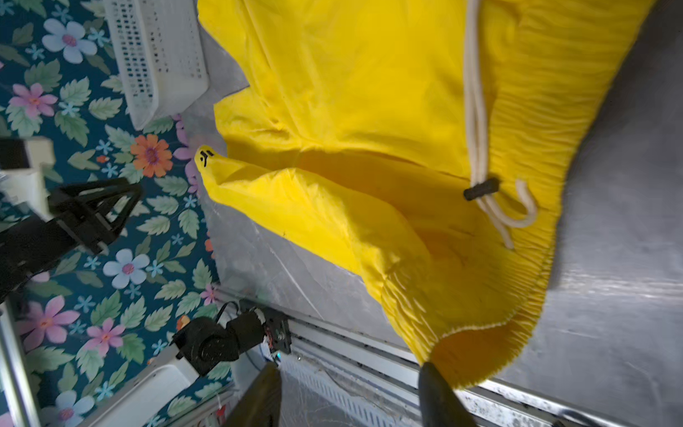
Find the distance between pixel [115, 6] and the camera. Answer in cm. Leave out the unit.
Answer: 61.3
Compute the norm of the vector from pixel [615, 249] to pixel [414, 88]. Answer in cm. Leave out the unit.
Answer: 16.1
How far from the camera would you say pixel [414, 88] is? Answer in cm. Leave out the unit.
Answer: 21.1
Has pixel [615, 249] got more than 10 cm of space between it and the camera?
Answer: Yes.
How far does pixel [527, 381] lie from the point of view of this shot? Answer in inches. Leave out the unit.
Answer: 8.6
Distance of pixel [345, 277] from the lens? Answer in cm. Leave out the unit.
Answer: 35.8
